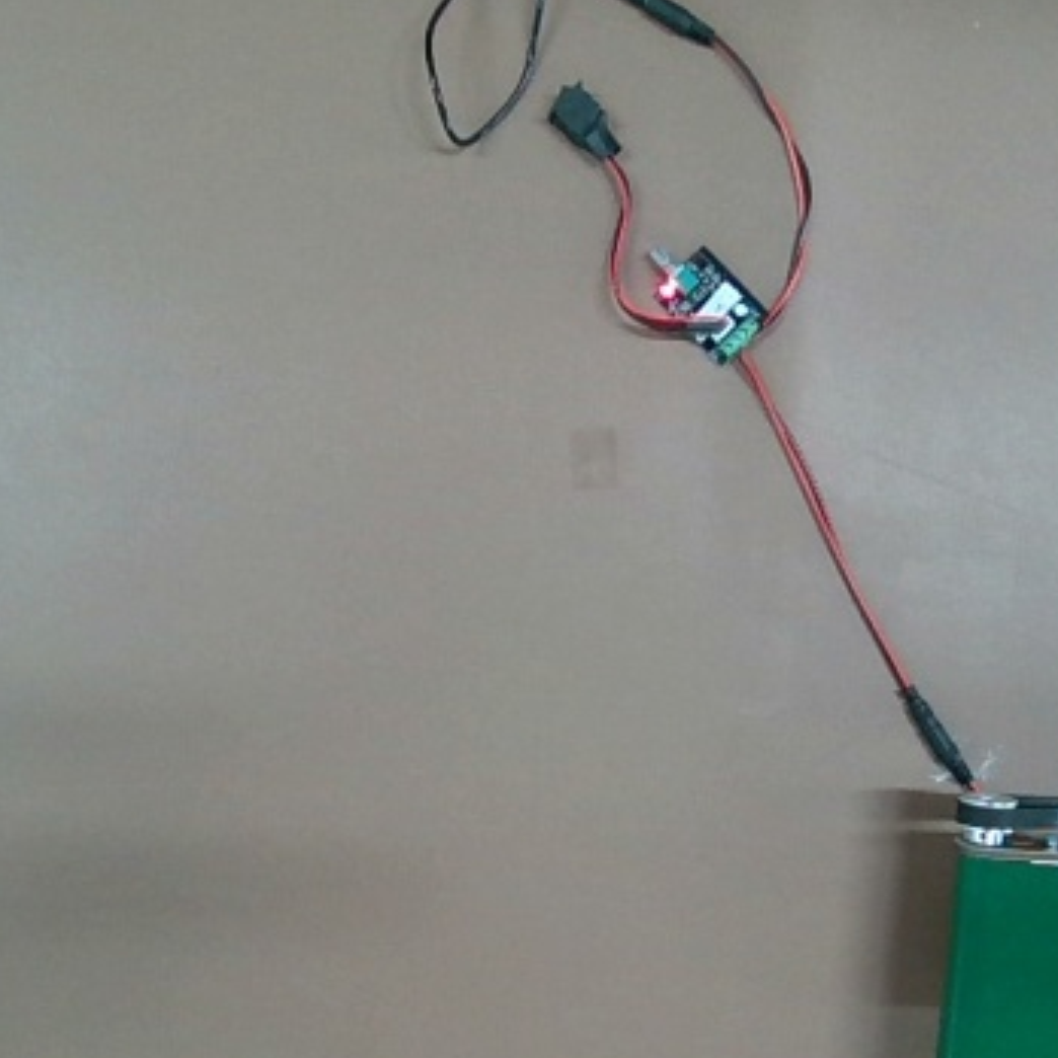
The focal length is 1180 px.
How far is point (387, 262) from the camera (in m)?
0.581
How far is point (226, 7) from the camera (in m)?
0.565
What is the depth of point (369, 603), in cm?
59.9
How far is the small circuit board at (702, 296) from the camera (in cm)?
58.5
